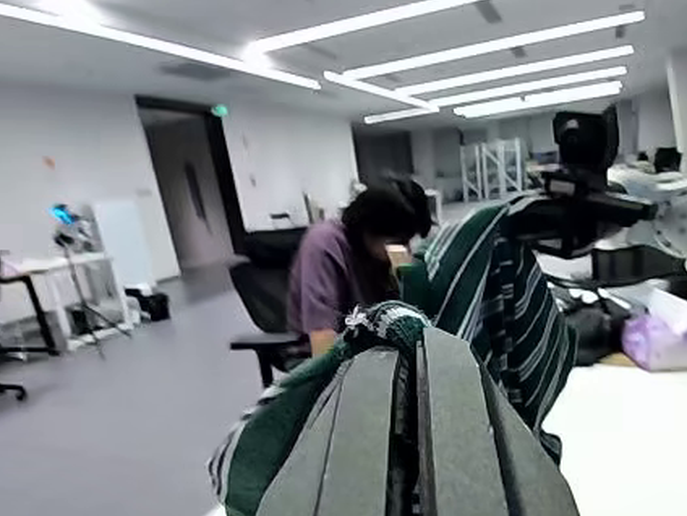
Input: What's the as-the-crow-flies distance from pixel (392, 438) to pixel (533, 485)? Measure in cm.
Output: 1.9 centimetres
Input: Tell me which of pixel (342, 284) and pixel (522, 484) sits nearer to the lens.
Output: Pixel (522, 484)
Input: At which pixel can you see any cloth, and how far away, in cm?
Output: (384, 331), 9.6 centimetres
